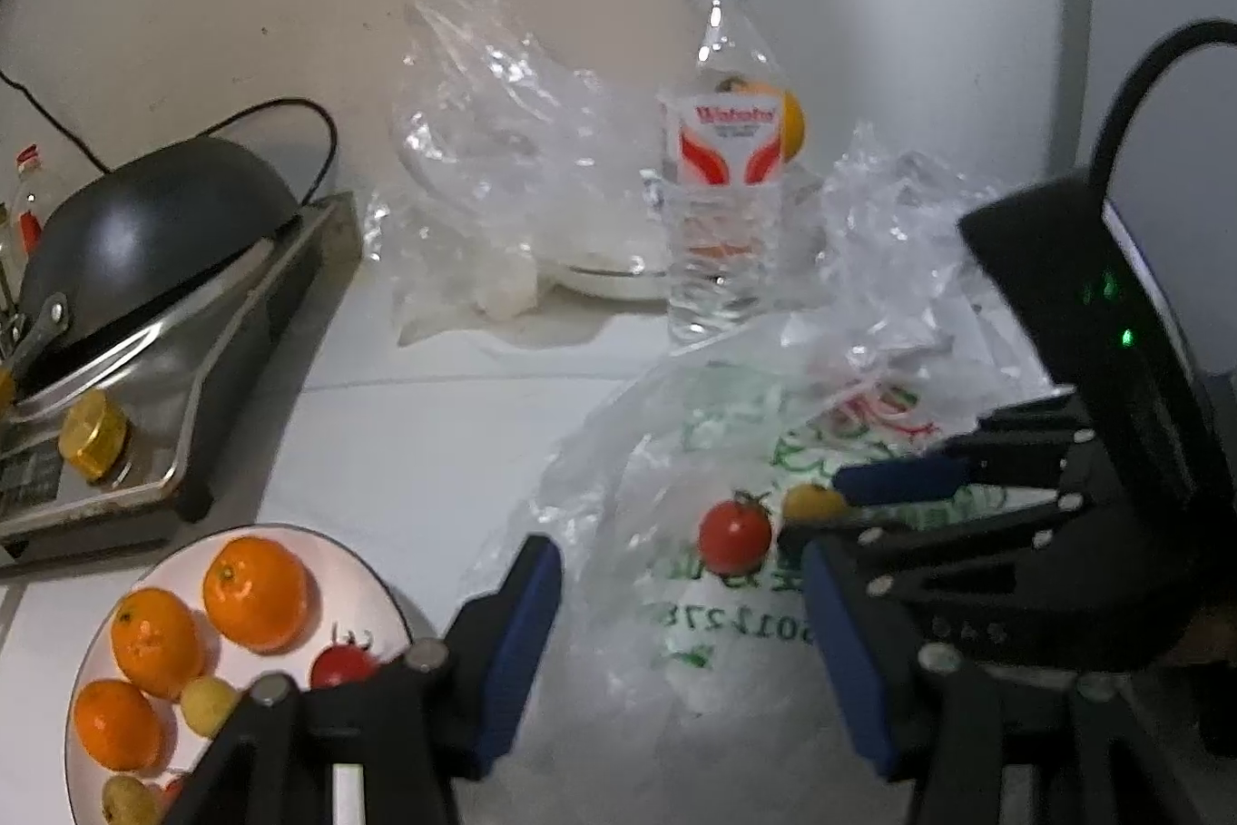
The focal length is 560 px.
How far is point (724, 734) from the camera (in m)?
0.154
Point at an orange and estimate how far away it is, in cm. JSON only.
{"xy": [256, 585], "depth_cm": 14.5}
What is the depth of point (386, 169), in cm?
48.7
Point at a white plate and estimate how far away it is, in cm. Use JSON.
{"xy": [352, 602], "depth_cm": 16.6}
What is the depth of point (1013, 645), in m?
0.098
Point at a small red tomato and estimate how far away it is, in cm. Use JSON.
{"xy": [735, 536], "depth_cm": 19.4}
